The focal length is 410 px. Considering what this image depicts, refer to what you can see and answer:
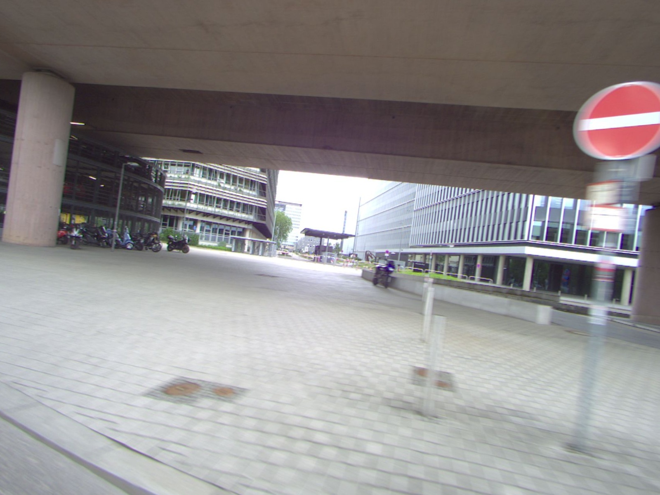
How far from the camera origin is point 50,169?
17466mm

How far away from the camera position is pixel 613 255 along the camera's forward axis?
11.1 ft

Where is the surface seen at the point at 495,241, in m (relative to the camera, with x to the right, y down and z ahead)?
(24.19, -0.88, 61.09)

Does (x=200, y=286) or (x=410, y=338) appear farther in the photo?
(x=200, y=286)

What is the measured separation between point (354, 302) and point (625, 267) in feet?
178

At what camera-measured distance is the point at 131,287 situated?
8.82 meters

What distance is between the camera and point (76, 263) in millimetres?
12242

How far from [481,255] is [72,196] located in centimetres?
5887

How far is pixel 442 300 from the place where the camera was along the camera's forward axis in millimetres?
14870

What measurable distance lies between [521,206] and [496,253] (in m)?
7.76

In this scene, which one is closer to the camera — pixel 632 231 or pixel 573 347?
pixel 632 231

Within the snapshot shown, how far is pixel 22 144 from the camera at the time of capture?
1694cm

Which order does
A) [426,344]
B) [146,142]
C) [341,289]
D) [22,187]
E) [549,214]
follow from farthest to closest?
[549,214], [146,142], [22,187], [341,289], [426,344]

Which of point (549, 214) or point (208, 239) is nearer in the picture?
point (549, 214)

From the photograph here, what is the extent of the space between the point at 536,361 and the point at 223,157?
1110 inches

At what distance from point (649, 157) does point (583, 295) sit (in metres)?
65.5

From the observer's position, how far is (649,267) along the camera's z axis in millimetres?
26826

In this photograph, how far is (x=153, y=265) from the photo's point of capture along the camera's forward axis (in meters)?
15.0

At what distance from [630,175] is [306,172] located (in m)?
29.6

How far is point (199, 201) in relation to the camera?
6807 centimetres

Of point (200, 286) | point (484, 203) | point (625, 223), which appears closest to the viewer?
point (625, 223)

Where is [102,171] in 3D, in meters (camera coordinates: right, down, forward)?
(-15.43, -4.97, 26.99)

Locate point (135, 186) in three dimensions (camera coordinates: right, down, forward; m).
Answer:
(-14.13, -4.26, 28.90)
